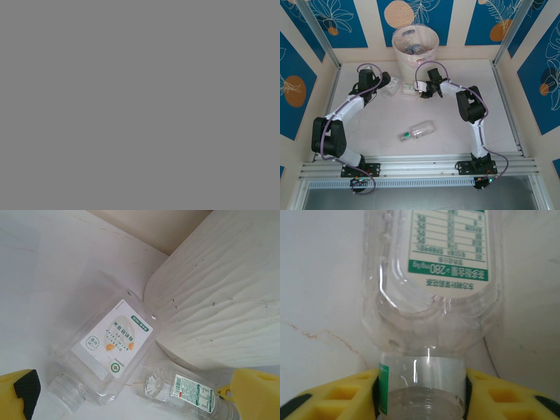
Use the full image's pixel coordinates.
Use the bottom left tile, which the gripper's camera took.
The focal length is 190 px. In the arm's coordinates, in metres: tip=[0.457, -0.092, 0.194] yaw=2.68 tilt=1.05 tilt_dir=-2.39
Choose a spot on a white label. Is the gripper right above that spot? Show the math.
White label: at (116, 346)
Where the gripper would land: (68, 395)
Offset right in the picture ≈ 0.048 m
Offset up in the picture ≈ 0.055 m
Picture right, in the arm's axes = (cos(yaw), sin(yaw)) = (cos(2.68), sin(2.68)) = (-0.895, 0.445)
Picture up, in the arm's axes = (-sin(yaw), cos(yaw)) = (-0.445, -0.895)
Move = offset right * picture right + offset up * picture up = 0.048 * (-0.895, 0.445) + 0.055 * (-0.445, -0.895) = (-0.067, -0.028) m
Target = tip + move = (0.457, -0.092) + (-0.067, -0.028) = (0.390, -0.120) m
Length of the move = sqrt((-0.067)^2 + (-0.028)^2) = 0.073 m
Lined up (within 0.02 m)? 0.073 >= 0.02, so no
